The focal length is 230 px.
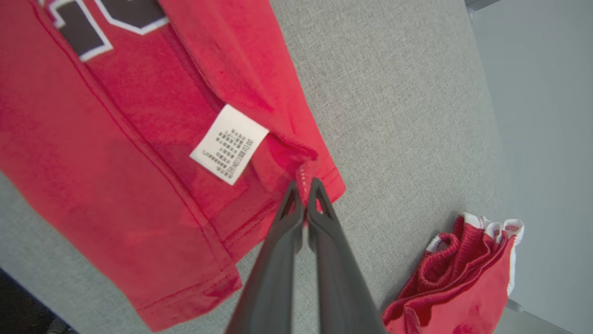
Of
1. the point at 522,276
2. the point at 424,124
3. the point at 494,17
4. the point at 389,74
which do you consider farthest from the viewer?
the point at 522,276

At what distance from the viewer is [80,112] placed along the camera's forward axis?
0.359 feet

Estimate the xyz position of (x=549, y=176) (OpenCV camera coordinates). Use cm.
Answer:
(60.7, 2.5, 52.2)

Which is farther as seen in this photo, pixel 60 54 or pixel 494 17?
pixel 494 17

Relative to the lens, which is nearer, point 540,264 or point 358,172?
point 358,172

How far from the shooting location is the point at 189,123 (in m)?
0.133

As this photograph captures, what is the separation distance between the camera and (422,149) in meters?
0.225

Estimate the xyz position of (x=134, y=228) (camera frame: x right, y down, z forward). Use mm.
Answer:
(-90, 35, 126)

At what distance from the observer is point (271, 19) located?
0.131 meters

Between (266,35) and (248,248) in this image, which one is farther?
(248,248)

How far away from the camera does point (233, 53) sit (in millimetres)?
123

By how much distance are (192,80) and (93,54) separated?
0.048 m

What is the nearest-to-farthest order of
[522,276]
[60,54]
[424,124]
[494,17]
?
1. [60,54]
2. [424,124]
3. [494,17]
4. [522,276]

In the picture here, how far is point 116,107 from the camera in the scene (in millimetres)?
118

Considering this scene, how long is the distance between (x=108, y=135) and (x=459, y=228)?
0.314m

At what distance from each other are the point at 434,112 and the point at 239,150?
0.202 meters

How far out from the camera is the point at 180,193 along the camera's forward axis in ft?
0.426

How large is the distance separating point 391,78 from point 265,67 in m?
0.121

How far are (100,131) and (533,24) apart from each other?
66.8cm

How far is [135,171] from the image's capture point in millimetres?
121

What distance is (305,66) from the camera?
161 millimetres

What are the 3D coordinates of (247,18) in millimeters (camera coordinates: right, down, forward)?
(-27, -81, 125)

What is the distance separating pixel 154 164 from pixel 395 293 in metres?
0.240
